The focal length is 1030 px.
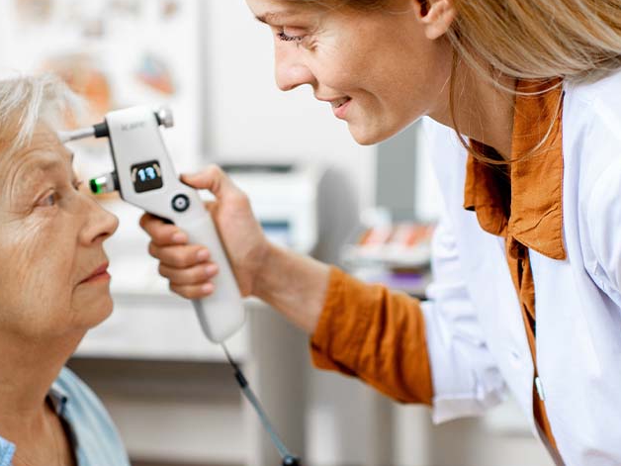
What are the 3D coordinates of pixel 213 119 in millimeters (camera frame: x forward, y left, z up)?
(2781, 265, 309)

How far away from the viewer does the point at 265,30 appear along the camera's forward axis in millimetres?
2712

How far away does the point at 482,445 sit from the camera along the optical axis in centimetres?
283

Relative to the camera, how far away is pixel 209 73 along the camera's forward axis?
9.06 ft

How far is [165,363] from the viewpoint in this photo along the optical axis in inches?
115

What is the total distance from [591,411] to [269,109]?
1.83 meters

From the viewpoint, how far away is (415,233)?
2477mm

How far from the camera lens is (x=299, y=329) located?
2.63 metres

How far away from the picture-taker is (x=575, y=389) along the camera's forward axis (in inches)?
40.7

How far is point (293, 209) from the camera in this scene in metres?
2.49

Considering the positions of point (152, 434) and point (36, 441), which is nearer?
point (36, 441)

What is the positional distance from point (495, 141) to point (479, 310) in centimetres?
28

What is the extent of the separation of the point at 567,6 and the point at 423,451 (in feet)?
7.00

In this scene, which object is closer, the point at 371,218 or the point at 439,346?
the point at 439,346

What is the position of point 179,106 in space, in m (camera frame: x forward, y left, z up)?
(2.72, 0.35, 0.34)

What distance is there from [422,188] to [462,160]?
1387 mm

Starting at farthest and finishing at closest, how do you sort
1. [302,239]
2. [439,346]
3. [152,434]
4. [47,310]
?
[152,434]
[302,239]
[439,346]
[47,310]

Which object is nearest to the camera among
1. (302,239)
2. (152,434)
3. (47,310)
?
(47,310)

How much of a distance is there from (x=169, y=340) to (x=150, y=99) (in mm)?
724

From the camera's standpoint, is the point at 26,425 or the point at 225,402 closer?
the point at 26,425

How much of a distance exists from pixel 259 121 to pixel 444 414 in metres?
1.50

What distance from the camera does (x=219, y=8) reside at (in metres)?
2.71

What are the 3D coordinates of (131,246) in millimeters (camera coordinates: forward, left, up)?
(2601, 458, -35)
